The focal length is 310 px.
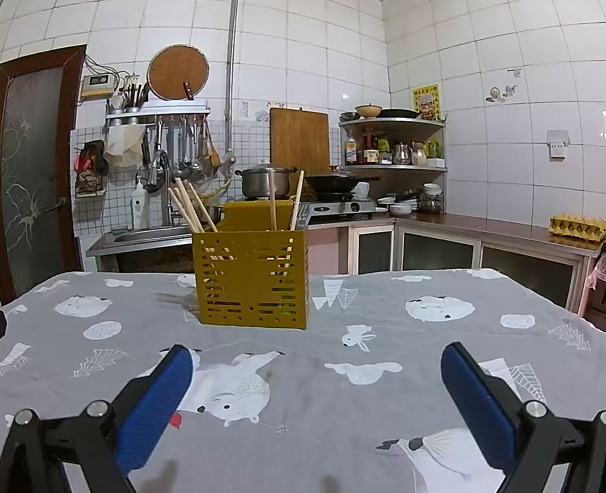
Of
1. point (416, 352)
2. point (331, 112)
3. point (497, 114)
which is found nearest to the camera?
point (416, 352)

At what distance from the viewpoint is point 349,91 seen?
2.074m

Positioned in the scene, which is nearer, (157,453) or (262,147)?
(157,453)

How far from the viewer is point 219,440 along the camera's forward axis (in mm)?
195

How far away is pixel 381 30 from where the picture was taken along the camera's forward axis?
7.008ft

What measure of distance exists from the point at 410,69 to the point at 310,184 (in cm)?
136.1

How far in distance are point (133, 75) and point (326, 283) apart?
165.7cm

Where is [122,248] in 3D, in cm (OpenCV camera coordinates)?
(-68.0, 0.2, 100.7)

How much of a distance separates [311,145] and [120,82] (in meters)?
1.293

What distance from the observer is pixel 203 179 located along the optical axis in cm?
163.9

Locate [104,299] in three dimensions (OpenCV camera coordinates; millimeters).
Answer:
(-367, 94, 469)

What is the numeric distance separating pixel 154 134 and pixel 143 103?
202 millimetres

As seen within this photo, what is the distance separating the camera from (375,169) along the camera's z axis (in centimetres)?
202.0

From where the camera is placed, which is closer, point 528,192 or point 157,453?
point 157,453

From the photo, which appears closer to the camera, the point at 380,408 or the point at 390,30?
the point at 380,408

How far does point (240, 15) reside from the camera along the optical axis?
1567 millimetres

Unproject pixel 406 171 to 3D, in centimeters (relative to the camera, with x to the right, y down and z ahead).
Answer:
(73.8, -54.8, 206.4)

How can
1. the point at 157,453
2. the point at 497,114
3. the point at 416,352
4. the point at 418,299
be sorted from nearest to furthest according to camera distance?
the point at 157,453 < the point at 416,352 < the point at 418,299 < the point at 497,114

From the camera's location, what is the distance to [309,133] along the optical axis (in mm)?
1944

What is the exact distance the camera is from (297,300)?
393 millimetres

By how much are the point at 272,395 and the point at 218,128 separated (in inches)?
67.14

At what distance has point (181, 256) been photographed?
120.8 centimetres

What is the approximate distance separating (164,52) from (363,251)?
1637 millimetres
